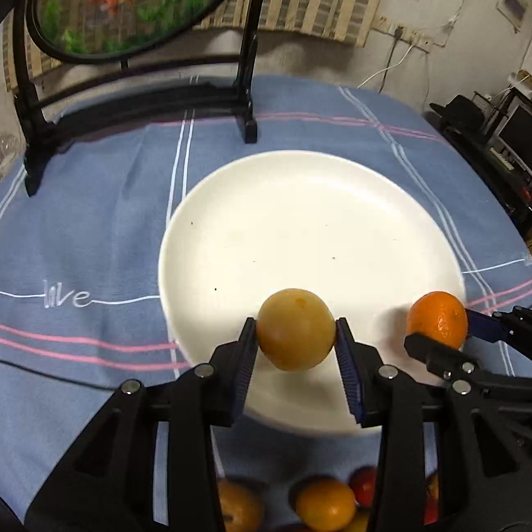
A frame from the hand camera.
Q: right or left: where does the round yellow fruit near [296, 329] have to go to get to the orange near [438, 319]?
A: right
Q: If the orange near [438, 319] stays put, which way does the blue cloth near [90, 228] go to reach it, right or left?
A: right
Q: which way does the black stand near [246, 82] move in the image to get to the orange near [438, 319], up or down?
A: down
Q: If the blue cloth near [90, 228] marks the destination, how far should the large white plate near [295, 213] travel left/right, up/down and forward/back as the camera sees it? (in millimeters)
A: left: 200 millimetres / down: 13 millimetres / back: 49 millimetres
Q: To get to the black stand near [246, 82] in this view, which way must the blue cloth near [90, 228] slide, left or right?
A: right
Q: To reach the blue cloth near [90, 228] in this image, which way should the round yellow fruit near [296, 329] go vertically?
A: up
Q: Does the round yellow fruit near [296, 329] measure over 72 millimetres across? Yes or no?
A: no
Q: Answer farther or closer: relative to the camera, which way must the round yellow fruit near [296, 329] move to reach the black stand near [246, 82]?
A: farther
